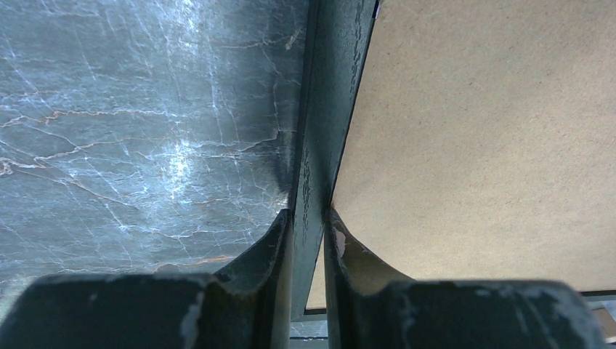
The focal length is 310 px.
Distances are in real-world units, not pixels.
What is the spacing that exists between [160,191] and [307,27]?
0.10 meters

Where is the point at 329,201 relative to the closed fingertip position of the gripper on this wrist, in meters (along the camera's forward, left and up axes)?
(0.002, -0.010, 0.006)

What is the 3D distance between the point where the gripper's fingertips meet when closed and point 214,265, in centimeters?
8.6

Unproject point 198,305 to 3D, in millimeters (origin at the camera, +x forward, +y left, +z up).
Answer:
(32, 12, -13)

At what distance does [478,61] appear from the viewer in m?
0.10

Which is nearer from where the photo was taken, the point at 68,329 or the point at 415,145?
the point at 68,329

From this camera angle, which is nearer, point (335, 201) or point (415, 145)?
point (415, 145)

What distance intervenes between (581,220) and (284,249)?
0.596ft

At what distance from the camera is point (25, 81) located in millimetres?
99

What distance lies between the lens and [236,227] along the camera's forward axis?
0.556 feet

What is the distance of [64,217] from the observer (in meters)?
0.15

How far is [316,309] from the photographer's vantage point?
0.25 m

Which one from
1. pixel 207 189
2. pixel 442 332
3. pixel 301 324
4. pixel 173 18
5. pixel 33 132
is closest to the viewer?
pixel 442 332

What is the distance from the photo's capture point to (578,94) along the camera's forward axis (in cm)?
11.3

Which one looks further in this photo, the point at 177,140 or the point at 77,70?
the point at 177,140

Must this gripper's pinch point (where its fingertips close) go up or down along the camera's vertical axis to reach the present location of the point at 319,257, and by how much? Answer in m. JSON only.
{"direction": "down", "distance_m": 0.031}

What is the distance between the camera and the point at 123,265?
0.613 feet

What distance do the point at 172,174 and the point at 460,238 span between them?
0.16 metres

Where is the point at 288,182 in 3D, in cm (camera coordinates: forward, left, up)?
(14.7, 1.1, -0.3)

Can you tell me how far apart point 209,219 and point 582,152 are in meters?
0.18

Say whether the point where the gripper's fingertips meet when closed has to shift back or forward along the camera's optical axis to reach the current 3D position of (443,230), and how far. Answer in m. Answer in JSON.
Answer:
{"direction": "forward", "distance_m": 0.025}

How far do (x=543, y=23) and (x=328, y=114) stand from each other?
0.07 metres

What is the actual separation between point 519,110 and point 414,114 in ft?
0.13

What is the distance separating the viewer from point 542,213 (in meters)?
0.17

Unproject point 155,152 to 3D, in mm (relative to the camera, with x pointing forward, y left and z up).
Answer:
(126, 63, 9)

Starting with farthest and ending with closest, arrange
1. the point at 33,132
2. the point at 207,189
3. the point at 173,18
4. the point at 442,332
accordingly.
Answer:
the point at 207,189 > the point at 33,132 > the point at 173,18 > the point at 442,332

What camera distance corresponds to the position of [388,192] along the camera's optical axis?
149 millimetres
